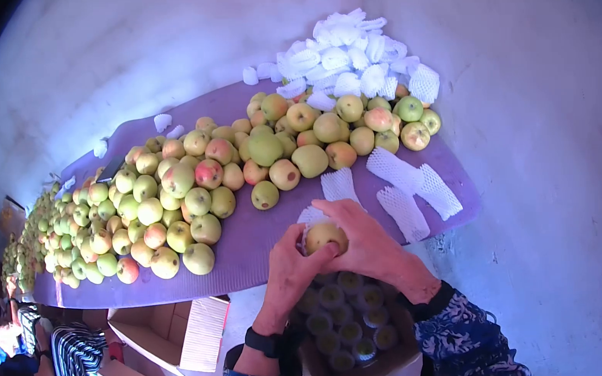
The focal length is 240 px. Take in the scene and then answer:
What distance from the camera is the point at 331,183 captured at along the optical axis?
19.33 inches

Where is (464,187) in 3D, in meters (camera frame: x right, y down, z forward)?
(0.366, -0.006, 0.444)

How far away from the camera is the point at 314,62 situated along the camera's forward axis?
0.594m

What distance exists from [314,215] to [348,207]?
11.1 centimetres

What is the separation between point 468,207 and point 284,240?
397 mm

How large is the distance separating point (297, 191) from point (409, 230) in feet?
0.790

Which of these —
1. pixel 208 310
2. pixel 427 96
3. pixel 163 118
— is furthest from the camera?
pixel 163 118

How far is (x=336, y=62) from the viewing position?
1.887ft

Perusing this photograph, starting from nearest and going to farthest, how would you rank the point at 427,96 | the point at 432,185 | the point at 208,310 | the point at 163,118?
the point at 432,185, the point at 427,96, the point at 208,310, the point at 163,118

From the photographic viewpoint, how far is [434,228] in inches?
16.72

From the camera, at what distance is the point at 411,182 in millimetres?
441

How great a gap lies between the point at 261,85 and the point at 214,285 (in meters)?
0.690

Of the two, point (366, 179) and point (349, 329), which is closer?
point (366, 179)

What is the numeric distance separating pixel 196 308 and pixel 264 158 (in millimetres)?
475

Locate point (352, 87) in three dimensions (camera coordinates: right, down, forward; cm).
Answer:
(12.1, -25.0, 53.9)

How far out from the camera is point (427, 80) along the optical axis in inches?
18.18

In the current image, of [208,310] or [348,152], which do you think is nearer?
[348,152]

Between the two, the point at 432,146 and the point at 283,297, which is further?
the point at 432,146

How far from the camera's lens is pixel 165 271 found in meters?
0.420

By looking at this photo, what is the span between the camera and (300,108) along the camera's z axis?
52.0 cm

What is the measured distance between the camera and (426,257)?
79.3 cm

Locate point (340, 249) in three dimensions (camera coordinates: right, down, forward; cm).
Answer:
(5.4, 8.5, 31.5)

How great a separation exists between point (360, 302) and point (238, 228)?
45.8 cm
